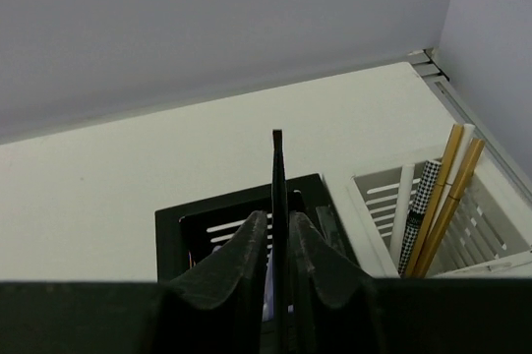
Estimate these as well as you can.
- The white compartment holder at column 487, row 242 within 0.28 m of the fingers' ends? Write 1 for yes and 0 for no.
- 1
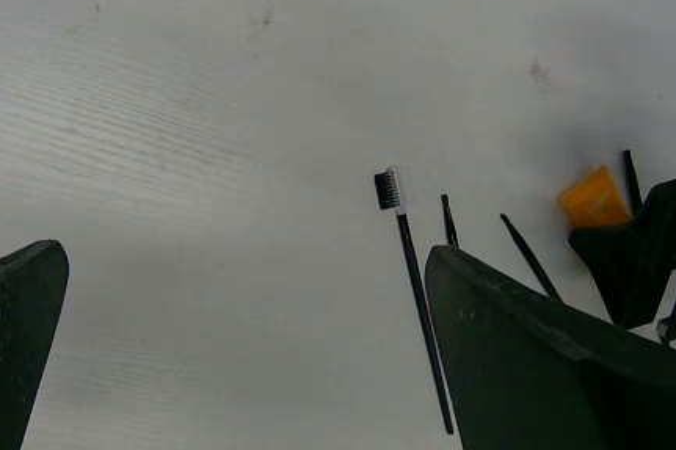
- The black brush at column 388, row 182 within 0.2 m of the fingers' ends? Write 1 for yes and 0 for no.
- 0
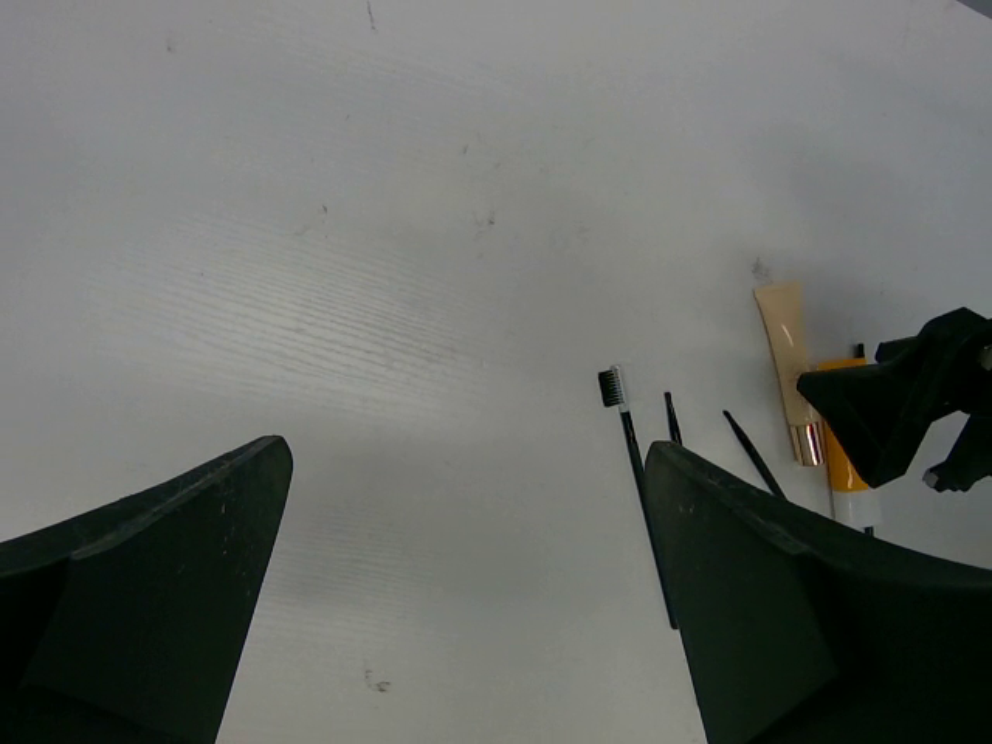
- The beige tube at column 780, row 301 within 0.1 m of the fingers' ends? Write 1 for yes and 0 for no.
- 0
